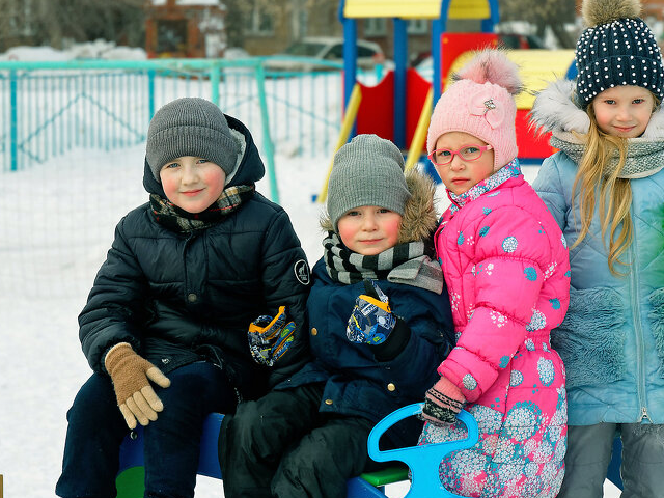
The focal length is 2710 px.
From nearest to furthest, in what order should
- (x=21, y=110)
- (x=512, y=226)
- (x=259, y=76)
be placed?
(x=512, y=226), (x=259, y=76), (x=21, y=110)

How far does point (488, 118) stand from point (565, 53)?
60.9 feet

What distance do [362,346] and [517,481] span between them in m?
0.43

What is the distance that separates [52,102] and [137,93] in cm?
193

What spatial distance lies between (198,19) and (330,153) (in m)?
36.0

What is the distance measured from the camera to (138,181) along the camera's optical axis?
34157 mm

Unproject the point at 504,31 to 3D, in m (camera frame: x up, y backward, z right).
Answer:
(4.82, -60.06, 3.83)

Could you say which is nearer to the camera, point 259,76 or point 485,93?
point 485,93

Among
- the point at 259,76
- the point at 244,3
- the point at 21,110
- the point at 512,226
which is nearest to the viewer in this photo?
the point at 512,226

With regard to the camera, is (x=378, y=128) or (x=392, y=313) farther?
(x=378, y=128)

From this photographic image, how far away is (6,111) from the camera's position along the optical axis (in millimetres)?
41816

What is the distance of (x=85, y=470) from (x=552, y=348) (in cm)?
113

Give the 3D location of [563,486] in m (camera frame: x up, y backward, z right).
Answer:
(-0.55, -6.23, 0.54)

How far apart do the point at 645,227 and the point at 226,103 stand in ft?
120

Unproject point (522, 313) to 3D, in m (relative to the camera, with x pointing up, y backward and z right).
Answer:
(-0.13, -5.53, 0.39)

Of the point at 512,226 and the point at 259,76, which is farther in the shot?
the point at 259,76

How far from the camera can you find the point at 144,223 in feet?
21.2

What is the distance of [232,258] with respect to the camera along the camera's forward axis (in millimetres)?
6274

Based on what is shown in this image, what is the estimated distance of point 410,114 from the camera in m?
28.1

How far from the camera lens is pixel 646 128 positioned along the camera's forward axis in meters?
6.22

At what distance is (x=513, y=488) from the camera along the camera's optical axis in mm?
5653

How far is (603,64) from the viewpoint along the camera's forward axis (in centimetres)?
629

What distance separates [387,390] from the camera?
565cm
